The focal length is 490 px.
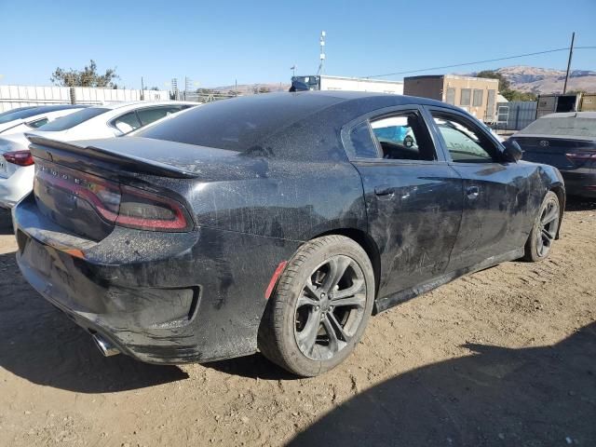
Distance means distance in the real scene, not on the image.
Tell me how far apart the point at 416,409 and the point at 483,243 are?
1707 millimetres

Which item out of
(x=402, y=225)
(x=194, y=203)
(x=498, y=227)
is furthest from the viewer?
(x=498, y=227)

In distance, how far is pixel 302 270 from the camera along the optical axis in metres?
2.48

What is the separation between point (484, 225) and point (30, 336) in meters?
3.24

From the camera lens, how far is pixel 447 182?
3297 millimetres

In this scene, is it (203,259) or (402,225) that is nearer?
(203,259)

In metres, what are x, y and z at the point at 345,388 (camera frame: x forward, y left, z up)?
(2.67, -0.26, -0.91)

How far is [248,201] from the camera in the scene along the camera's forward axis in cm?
230

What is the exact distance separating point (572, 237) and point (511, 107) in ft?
100

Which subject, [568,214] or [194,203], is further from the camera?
[568,214]

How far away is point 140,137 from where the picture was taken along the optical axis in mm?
3270

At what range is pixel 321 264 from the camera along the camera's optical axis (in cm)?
259

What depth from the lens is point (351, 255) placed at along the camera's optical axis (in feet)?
9.00

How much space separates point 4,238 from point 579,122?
8305 millimetres

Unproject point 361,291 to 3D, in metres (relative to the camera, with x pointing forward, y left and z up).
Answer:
(2.88, -0.38, -0.40)

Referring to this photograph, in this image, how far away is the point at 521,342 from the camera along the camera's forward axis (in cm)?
324

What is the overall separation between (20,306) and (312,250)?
7.69 ft

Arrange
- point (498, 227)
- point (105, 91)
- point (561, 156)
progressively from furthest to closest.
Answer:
point (105, 91)
point (561, 156)
point (498, 227)

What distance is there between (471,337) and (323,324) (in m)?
1.17

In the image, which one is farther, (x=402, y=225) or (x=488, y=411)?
(x=402, y=225)

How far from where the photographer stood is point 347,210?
2.68 metres

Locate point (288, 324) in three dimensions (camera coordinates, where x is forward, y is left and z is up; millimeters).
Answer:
(2488, 50, -515)

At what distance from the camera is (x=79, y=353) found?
9.61 feet
